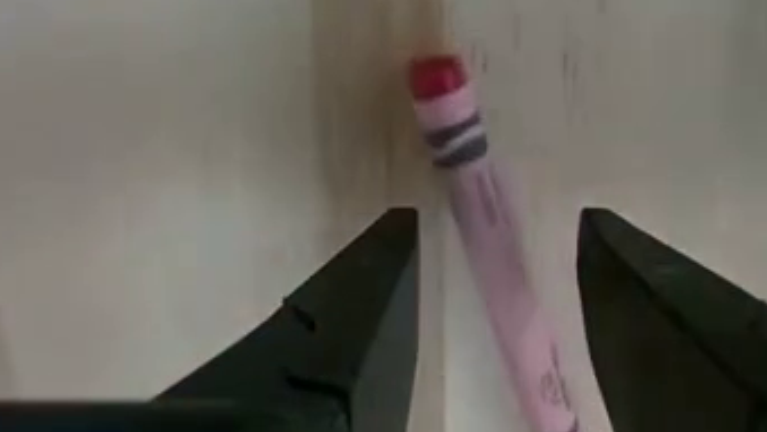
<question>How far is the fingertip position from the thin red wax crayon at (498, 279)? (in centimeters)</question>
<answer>1.5 cm.</answer>
